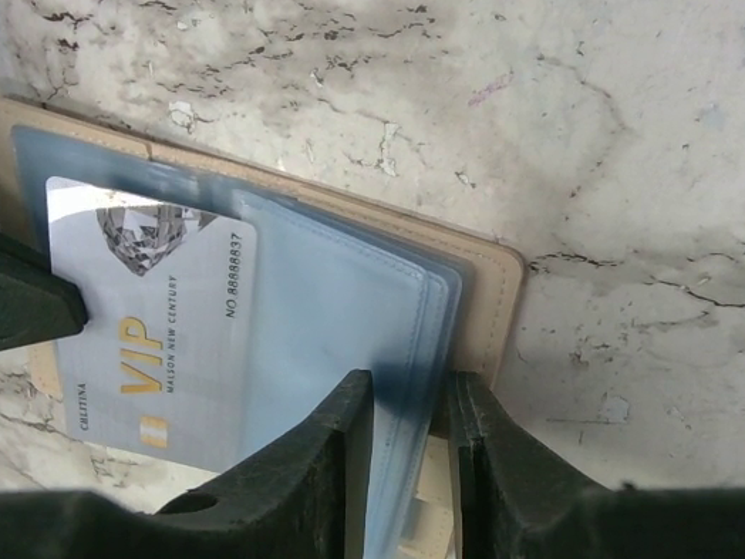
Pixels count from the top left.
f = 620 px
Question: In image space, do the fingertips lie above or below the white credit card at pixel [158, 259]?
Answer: below

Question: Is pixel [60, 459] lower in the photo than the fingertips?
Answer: yes

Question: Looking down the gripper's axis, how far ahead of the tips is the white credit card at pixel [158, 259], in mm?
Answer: 29 mm

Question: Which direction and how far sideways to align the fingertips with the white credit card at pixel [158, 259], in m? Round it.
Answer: 0.07 m left

